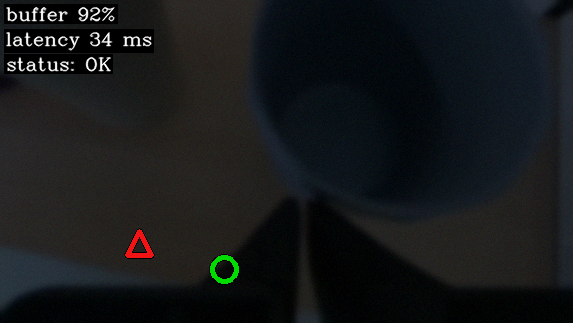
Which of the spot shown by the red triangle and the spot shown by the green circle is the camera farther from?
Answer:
Between the spot shown by the red triangle and the spot shown by the green circle, the object deeper in the scene is the spot shown by the red triangle.
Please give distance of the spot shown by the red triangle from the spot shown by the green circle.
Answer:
The Euclidean distance from the spot shown by the red triangle to the spot shown by the green circle measures 13.9 cm.
